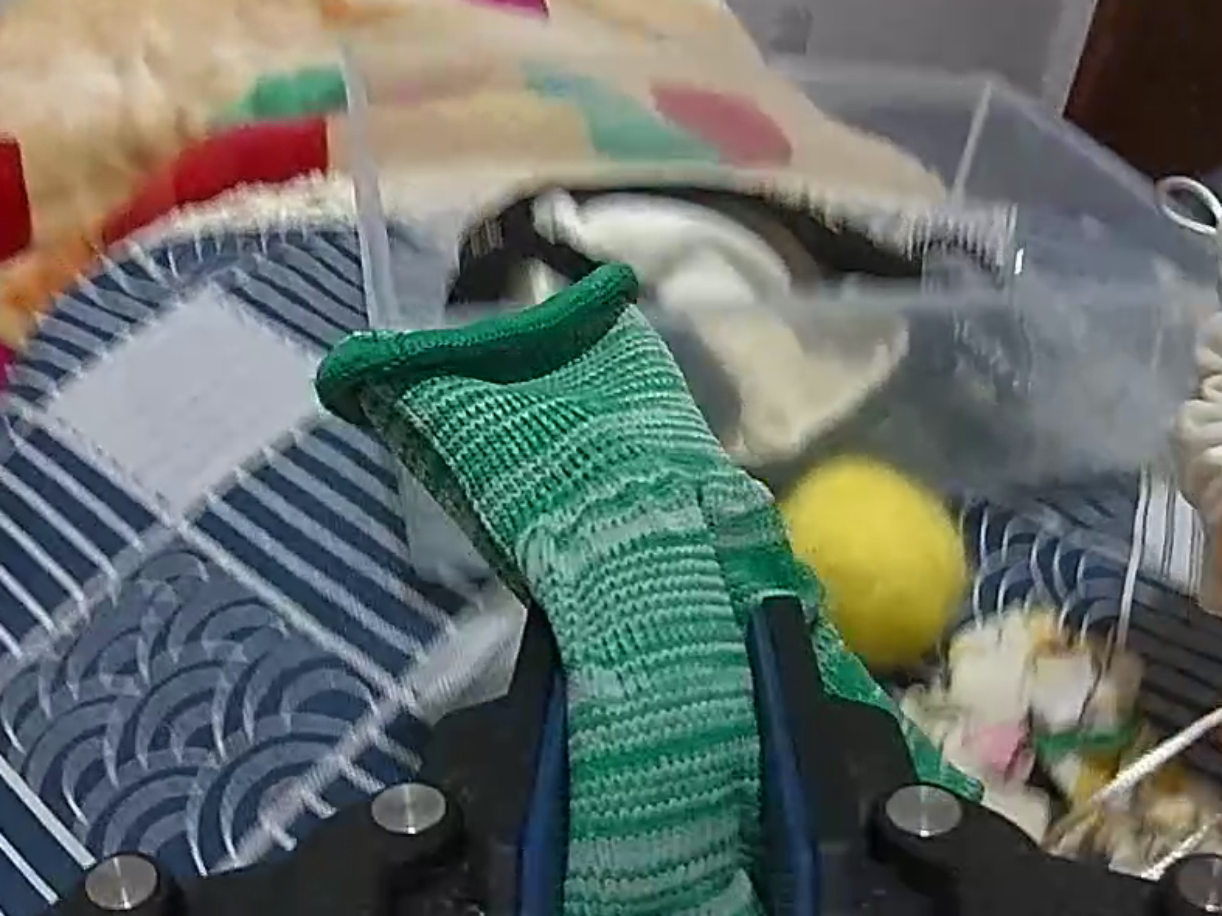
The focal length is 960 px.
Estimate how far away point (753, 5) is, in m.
1.827
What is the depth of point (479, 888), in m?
0.070
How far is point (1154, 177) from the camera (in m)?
2.057
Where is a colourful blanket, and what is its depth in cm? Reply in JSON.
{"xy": [284, 19], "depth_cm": 65.0}
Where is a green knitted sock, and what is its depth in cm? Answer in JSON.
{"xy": [492, 398], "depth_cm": 13.1}
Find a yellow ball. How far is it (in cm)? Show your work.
Pixel: (871, 531)
Edge pixels: (837, 458), (932, 650)
Span in the image = sqrt((932 - 837)^2 + (650 - 458)^2) = 214 px
Physical span: about 4.9 cm
Depth = focal length * physical span / span in the image = 960 * 4.9 / 214 = 22.0 cm
